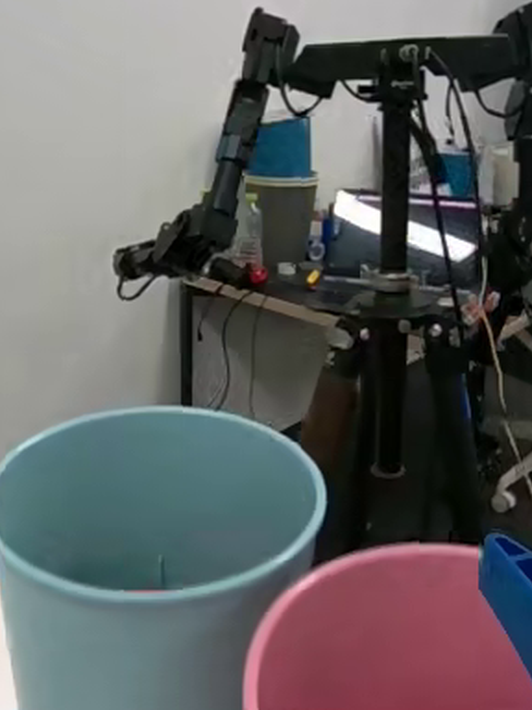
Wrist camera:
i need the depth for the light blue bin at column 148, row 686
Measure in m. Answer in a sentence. Looking through the camera, the light blue bin at column 148, row 686 is about 0.30 metres away.
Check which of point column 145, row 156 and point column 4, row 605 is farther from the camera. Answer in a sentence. Comparing point column 4, row 605 and point column 145, row 156, the more distant object is point column 145, row 156.
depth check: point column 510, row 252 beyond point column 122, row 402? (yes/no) No
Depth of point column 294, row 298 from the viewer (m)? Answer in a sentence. Seen from the camera, point column 294, row 298 lies at a depth of 1.71 metres.
